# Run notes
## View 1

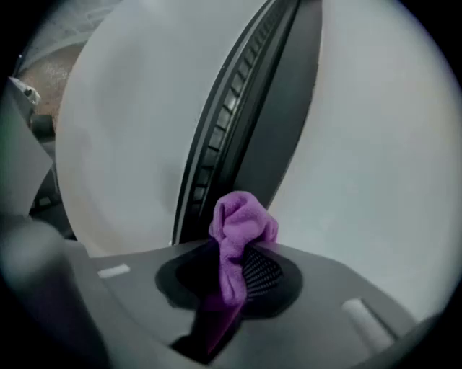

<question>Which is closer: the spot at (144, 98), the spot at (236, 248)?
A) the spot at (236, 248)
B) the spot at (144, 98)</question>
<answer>A</answer>
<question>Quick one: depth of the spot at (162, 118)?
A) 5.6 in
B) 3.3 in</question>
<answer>A</answer>
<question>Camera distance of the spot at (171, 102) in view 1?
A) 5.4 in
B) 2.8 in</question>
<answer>A</answer>
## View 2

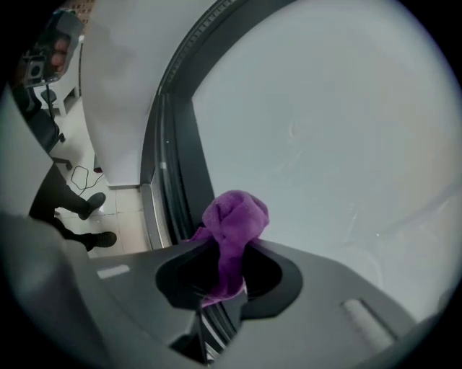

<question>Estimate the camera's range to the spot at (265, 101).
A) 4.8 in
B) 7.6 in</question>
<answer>A</answer>
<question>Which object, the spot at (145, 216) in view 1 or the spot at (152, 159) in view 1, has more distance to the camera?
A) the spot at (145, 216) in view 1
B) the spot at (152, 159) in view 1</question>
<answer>A</answer>
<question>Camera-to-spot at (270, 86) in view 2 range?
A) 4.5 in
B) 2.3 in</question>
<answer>A</answer>
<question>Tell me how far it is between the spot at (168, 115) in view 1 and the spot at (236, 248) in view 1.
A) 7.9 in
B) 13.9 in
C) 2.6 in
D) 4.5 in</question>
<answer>A</answer>
